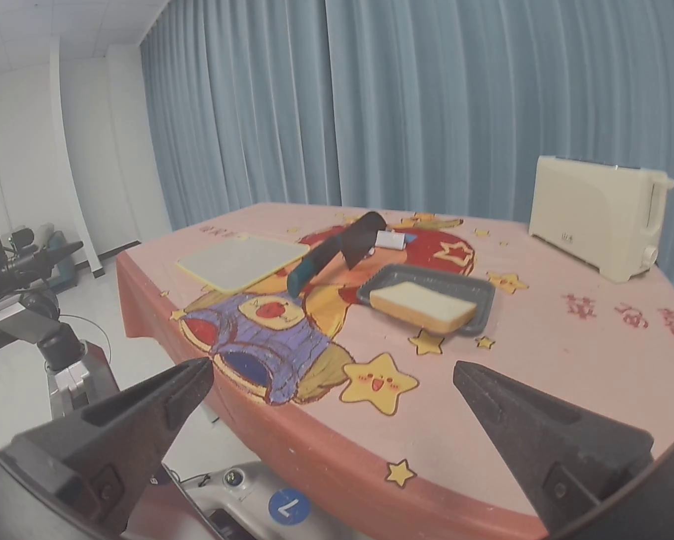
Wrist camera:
[request] Now find how far the surface at x=429, y=44 is from the surface at x=327, y=201. Use inches. Answer in a sentence.
[reply] As the crow flies, the surface at x=327, y=201 to the surface at x=429, y=44 is 36.4 inches.
[request] Please report the distance between the lens and the surface at x=183, y=91. Use inches. Answer in a sentence.
[reply] The z-distance from the camera to the surface at x=183, y=91 is 72.7 inches.
[request] Estimate the distance that separates the surface at x=196, y=379 and the surface at x=407, y=285. Use inches. Answer in a sentence.
[reply] Going straight from the surface at x=196, y=379 to the surface at x=407, y=285 covers 10.3 inches.
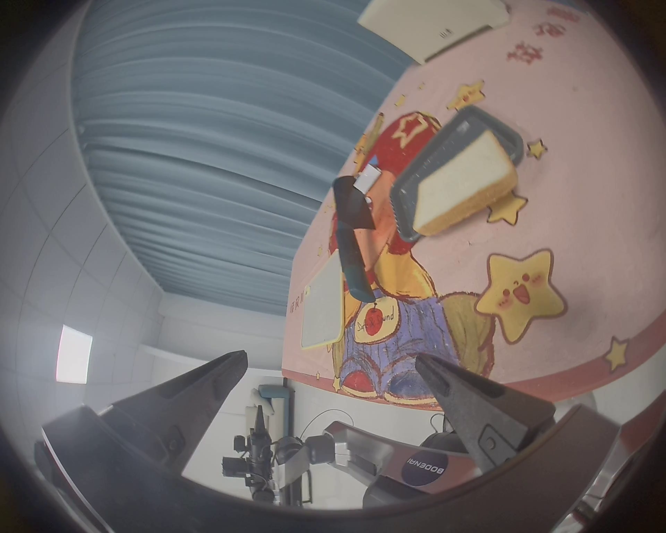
[request] Now find how far the surface at x=496, y=218 is from the surface at x=273, y=282. Use inches. Answer in a sentence.
[reply] As the crow flies, the surface at x=273, y=282 to the surface at x=496, y=218 is 94.8 inches.
[request] Please report the distance between the lens and the surface at x=273, y=282. Use inches. Answer in a sentence.
[reply] The z-distance from the camera to the surface at x=273, y=282 is 91.4 inches.
[request] Estimate the distance that separates the surface at x=313, y=202 and the surface at x=277, y=187. Use inches. Answer in a sentence.
[reply] Going straight from the surface at x=313, y=202 to the surface at x=277, y=187 covers 10.3 inches.
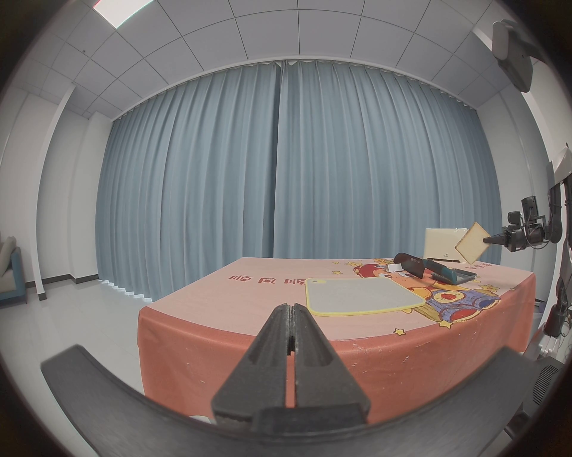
[request] Now find how far the surface at x=345, y=92 is from the surface at x=339, y=239. Use inches. Answer in a sentence.
[reply] As the crow flies, the surface at x=339, y=239 to the surface at x=345, y=92 is 57.8 inches.
[request] Please report the distance between the lens and the surface at x=339, y=239. Use inches. Answer in a sentence.
[reply] The z-distance from the camera to the surface at x=339, y=239 is 46.6 inches.
[request] Estimate the distance that separates the surface at x=267, y=132 and the surface at x=181, y=220. Use inches. Answer in a sentence.
[reply] Going straight from the surface at x=267, y=132 to the surface at x=181, y=220 covers 44.9 inches.
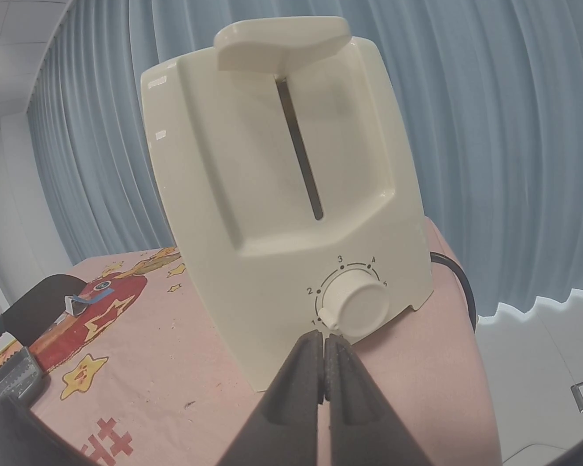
[request] Now find how far the surface at x=294, y=259 is from the surface at x=227, y=279. Use inches. Answer in a sentence.
[reply] As the crow flies, the surface at x=227, y=279 to the surface at x=294, y=259 is 1.2 inches.
[request] Please report the distance between the lens and the surface at x=142, y=179. Use inches. Answer in a sentence.
[reply] The z-distance from the camera to the surface at x=142, y=179 is 45.8 inches.
[request] Estimate the distance that separates the surface at x=133, y=197 and the surface at x=163, y=137. Use inches. Answer in a sentence.
[reply] Going straight from the surface at x=133, y=197 to the surface at x=163, y=137 covers 60.5 inches.
